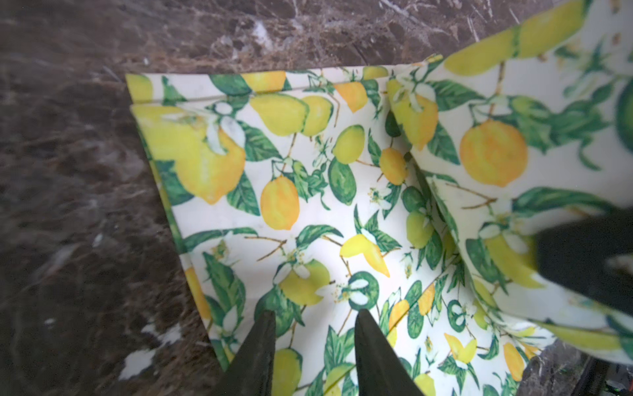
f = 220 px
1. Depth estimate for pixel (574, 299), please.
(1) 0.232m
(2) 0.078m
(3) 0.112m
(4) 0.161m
2
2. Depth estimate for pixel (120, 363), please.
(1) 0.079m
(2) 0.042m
1
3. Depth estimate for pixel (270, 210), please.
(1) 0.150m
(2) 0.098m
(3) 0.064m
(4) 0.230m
2
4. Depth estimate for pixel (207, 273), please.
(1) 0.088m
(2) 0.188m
1
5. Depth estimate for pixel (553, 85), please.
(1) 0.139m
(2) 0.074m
2
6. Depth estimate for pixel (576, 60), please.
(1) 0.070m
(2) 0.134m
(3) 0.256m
1
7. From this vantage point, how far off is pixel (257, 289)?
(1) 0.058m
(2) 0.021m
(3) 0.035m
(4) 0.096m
4
